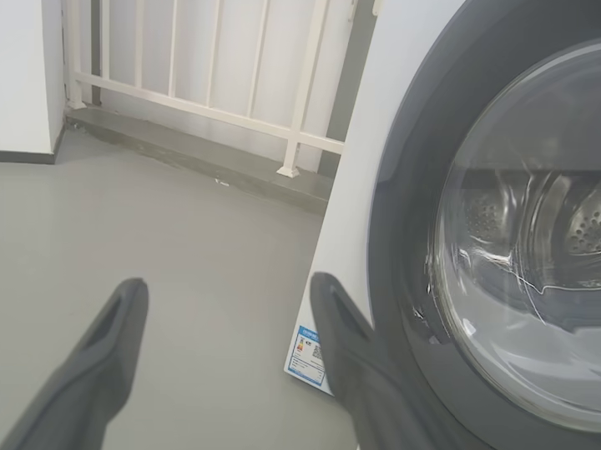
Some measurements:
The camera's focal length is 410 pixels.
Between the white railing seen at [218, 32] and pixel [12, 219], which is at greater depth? It would be the white railing seen at [218, 32].
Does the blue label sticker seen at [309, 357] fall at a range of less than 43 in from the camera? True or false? true
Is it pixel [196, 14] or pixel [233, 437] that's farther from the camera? It's pixel [196, 14].
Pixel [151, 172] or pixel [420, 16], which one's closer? Closer: pixel [420, 16]
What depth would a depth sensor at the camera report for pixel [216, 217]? I'd say 46.2 in.
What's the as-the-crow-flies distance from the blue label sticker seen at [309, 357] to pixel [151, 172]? Around 36.5 in, point to point.
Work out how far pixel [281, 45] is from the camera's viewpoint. Roughly 47.9 in.
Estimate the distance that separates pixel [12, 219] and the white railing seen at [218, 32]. About 31.5 in apart.
